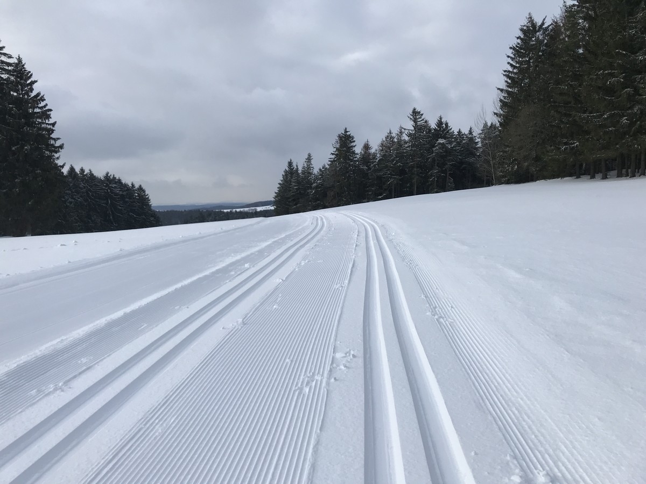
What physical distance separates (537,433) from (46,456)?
2.70 metres

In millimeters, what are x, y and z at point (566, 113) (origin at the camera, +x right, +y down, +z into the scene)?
(17595, -9274, 22609)

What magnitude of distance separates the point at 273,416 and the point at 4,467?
1.38m

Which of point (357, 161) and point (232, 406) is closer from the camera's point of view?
point (232, 406)

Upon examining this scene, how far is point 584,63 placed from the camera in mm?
20859

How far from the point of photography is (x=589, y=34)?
21000 mm

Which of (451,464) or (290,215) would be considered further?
(290,215)

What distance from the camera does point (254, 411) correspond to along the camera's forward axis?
6.52ft

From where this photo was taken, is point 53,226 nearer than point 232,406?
No

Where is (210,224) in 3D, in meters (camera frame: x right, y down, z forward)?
(-5.60, -0.87, 15.55)

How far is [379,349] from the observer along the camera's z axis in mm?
2691

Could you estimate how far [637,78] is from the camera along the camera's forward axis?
56.0 feet

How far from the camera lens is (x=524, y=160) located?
2870cm

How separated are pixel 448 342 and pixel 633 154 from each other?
2428 cm

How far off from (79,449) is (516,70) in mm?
39091

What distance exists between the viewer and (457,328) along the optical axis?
3.06m

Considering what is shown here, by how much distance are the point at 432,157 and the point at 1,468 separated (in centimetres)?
5024

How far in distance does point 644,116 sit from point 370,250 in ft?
67.2

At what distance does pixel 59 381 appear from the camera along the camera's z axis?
2328 mm

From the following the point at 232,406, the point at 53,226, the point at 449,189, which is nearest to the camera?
the point at 232,406

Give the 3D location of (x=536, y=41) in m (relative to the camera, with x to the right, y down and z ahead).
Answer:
(19.75, -18.56, 28.97)

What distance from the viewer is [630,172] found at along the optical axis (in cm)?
1969

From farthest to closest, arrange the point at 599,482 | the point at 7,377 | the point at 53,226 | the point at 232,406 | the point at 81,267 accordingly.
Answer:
the point at 53,226 → the point at 81,267 → the point at 7,377 → the point at 232,406 → the point at 599,482
